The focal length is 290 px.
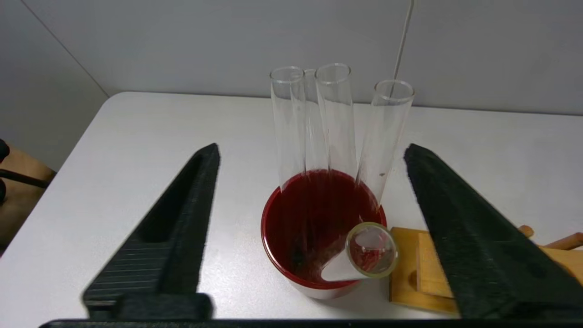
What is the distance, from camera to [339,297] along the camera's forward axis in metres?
0.248

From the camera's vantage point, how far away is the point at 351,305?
246mm

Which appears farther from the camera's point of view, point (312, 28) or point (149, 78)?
point (149, 78)

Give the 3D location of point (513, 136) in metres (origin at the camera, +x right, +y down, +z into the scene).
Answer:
(0.241, -0.027, 0.312)

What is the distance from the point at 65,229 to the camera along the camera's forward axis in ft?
1.053

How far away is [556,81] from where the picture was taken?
28.8cm

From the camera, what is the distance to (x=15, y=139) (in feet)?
2.231

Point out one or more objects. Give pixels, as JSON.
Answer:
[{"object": "red cup", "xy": [314, 228]}]

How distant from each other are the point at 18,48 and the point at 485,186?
0.603 meters

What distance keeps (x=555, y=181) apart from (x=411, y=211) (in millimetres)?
142

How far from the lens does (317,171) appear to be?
0.216 m

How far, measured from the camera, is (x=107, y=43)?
0.359 m

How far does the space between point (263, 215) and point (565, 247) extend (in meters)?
0.194

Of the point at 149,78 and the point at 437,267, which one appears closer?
the point at 437,267

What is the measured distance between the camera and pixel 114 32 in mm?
342

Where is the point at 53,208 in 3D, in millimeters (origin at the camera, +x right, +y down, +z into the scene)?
(-274, 54, 338)

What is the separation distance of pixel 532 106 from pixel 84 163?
533 millimetres

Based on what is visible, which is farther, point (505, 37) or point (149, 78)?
point (149, 78)
